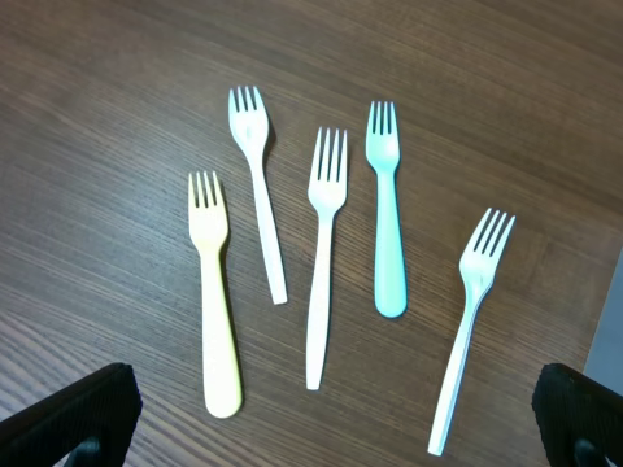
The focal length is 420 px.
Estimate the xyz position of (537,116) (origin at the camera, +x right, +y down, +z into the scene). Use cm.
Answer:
(18.7, -9.7, 33.4)

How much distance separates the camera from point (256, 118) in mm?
307

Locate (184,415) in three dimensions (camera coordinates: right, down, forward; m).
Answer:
(-0.078, 0.113, 0.266)

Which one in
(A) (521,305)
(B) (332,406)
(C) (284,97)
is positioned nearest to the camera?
(B) (332,406)

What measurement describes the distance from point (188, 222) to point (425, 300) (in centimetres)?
17.3

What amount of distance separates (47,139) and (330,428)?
10.99 inches

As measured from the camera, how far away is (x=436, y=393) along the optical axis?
0.900 ft

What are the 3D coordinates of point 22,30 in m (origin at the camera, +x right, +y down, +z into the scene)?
(-0.218, -0.154, 0.333)

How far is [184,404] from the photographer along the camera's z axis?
0.268m

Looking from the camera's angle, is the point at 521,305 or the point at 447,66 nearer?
the point at 521,305

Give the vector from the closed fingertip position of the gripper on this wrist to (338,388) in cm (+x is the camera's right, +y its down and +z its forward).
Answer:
(1.2, 6.7, 17.8)

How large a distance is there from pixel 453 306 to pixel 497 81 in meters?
0.194

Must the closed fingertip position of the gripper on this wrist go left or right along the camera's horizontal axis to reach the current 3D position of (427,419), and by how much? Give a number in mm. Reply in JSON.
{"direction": "right", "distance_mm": 71}

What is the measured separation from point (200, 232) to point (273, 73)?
0.457 ft

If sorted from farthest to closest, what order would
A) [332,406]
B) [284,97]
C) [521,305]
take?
[284,97] > [521,305] > [332,406]

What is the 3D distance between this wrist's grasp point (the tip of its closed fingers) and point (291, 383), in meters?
0.190

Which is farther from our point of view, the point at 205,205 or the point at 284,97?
the point at 284,97

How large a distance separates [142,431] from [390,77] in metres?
0.307

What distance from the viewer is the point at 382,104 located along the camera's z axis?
32.8 cm

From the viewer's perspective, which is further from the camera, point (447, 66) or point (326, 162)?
point (447, 66)

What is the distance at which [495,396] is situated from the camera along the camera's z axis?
0.275 m

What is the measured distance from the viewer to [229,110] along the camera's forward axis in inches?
12.63

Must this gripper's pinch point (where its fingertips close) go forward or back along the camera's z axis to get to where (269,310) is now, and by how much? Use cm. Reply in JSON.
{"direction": "forward", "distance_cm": 19.0}

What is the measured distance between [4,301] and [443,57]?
36.5 centimetres

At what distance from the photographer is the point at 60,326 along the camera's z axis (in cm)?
27.7

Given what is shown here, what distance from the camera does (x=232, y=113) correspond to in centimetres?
31.1

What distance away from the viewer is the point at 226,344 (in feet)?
0.890
